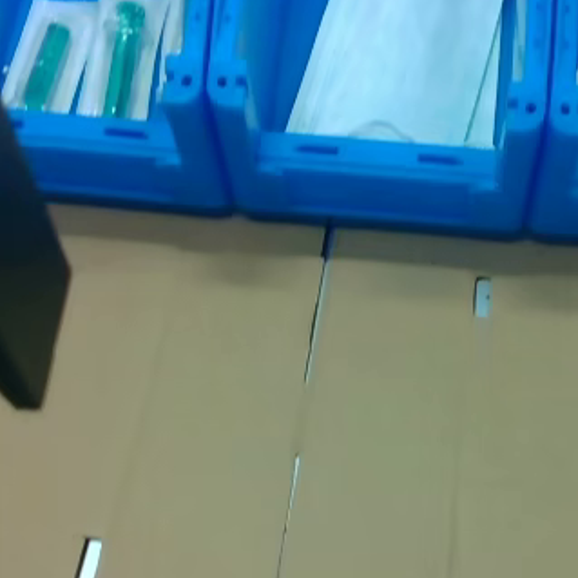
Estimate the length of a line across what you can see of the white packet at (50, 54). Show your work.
Physical size ≈ 3.9 cm
Opposite edges: (18, 45), (84, 65)
Size in pixels = √((84 − 18)² + (65 − 45)²) = 69 px
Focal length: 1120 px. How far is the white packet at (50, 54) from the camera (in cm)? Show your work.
Distance from the camera = focal length × physical size ÷ size in pixels = 1120 × 3.9 ÷ 69 = 63.3 cm
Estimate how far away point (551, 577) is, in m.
0.48
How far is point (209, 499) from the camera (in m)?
0.49
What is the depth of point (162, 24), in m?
0.63
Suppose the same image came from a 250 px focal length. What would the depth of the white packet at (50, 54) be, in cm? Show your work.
Distance from the camera = focal length × physical size ÷ size in pixels = 250 × 3.9 ÷ 69 = 14.1 cm
